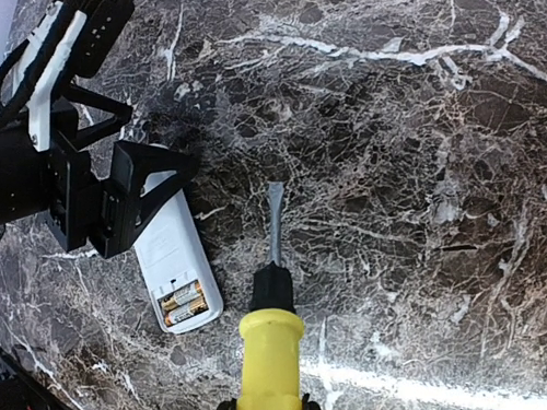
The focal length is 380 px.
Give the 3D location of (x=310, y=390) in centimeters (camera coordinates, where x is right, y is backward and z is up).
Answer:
(2.2, -20.6, -11.1)

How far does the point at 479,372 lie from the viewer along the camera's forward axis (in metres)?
0.158

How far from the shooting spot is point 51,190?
0.183m

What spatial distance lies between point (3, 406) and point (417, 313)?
529 mm

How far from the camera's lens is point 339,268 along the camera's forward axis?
202 millimetres

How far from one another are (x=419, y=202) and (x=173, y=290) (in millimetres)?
166

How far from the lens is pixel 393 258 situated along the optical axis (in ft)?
0.613

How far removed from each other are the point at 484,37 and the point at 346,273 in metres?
0.150

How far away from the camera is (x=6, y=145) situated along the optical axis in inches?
6.32

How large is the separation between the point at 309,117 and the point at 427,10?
95 mm

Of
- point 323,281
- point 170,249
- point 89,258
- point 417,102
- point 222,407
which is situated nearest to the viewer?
point 222,407

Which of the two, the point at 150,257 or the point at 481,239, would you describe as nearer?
the point at 481,239

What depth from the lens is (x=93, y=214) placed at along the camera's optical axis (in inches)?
7.53

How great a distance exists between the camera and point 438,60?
0.583 feet

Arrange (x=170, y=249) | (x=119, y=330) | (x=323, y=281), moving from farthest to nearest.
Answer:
(x=119, y=330) → (x=170, y=249) → (x=323, y=281)

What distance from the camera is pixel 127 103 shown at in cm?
30.3

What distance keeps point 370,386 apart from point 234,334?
0.095m

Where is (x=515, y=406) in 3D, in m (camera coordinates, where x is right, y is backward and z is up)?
(0.126, -0.145, -0.101)

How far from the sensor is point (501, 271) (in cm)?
15.8

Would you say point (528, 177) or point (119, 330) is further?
point (119, 330)

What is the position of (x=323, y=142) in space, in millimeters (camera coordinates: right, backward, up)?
(28, -210, 35)

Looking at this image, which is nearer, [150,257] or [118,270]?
[150,257]

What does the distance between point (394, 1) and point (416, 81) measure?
53mm
